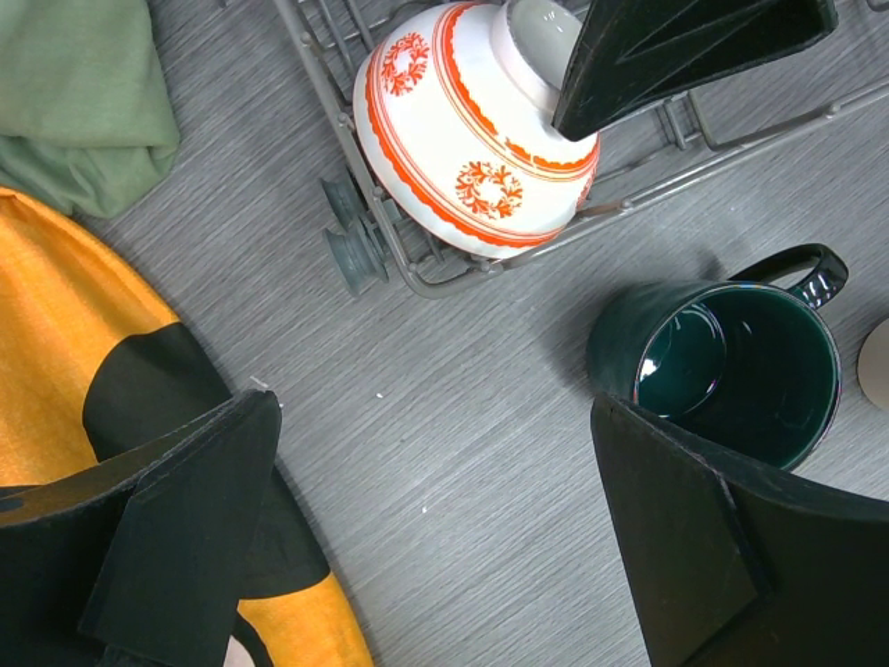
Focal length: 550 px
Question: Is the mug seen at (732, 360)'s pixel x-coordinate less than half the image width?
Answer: no

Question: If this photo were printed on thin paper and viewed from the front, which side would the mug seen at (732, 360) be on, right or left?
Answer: right

